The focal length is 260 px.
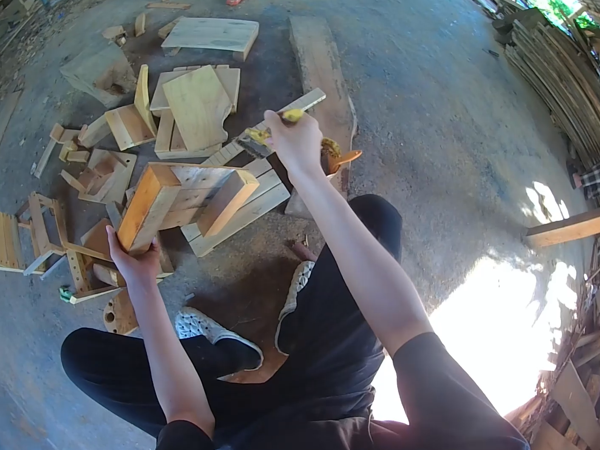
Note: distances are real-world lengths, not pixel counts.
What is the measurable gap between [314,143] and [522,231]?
4.503 feet

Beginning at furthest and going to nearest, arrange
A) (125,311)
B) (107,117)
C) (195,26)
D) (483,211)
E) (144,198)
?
(483,211), (195,26), (107,117), (125,311), (144,198)

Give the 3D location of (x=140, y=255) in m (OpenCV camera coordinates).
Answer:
(-0.324, 0.064, 0.461)

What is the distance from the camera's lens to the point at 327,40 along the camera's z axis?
905 mm

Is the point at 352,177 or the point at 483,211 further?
the point at 483,211

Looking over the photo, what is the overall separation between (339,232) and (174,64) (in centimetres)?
103.5

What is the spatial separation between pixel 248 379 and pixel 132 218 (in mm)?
596

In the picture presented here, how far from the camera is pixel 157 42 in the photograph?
85.4cm

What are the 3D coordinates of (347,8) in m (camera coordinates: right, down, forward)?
(0.278, -1.218, 1.083)

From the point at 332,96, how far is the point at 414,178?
0.438 m

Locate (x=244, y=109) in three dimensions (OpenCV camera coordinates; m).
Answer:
(-0.196, -0.409, 0.847)

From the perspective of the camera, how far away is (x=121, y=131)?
27.46 inches

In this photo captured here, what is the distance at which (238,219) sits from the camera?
71.8cm

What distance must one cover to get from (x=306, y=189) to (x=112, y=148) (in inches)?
34.12

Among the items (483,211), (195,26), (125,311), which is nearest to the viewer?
(125,311)

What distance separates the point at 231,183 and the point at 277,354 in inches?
20.41

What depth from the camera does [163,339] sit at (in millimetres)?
384

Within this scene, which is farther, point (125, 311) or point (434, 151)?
point (434, 151)

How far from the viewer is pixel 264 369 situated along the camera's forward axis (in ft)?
2.374

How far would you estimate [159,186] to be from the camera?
0.363 m

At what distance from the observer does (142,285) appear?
409mm

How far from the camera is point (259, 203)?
0.752 metres
